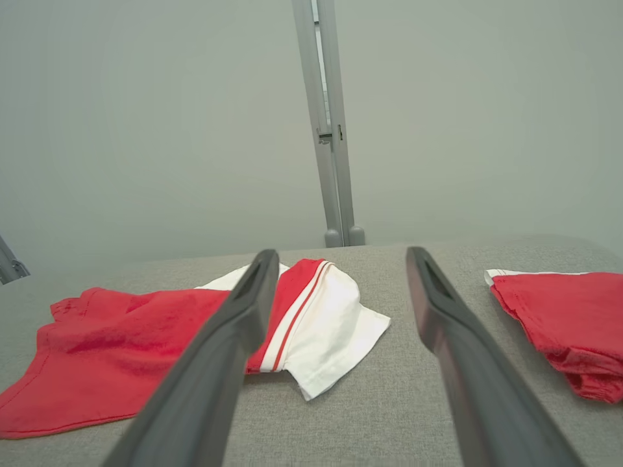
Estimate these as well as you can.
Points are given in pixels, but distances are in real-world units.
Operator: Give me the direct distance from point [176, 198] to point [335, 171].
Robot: The direct distance between point [176, 198] and point [335, 171] works out to 14.1 in.
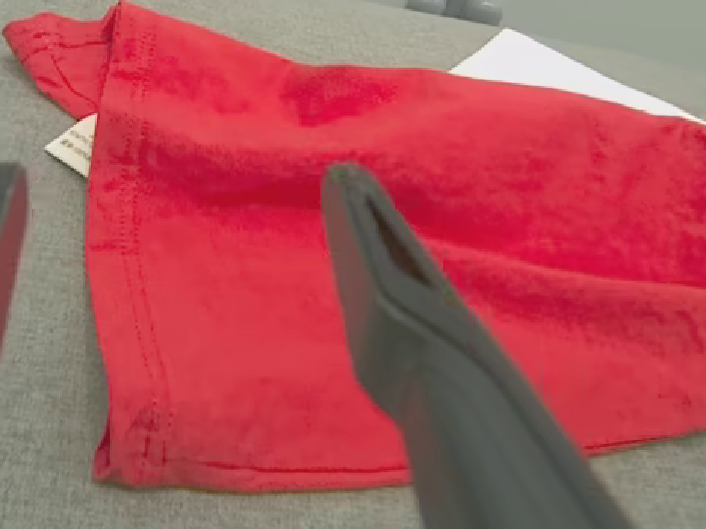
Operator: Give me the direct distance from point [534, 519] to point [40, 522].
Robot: The direct distance between point [534, 519] and point [40, 522] works out to 5.6 in.
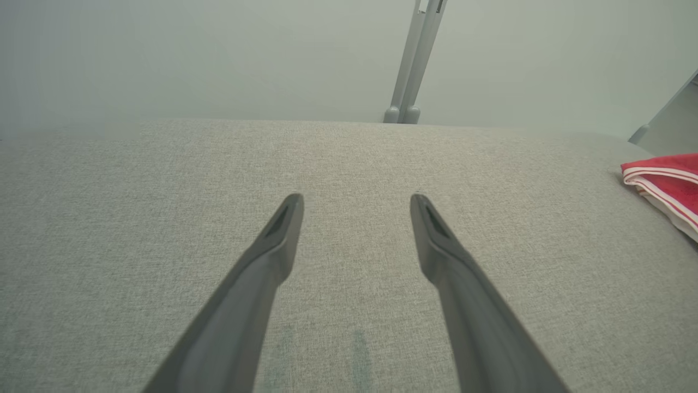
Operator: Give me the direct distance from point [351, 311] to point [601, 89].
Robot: The direct distance between point [351, 311] and point [601, 89] works out to 40.9 in.
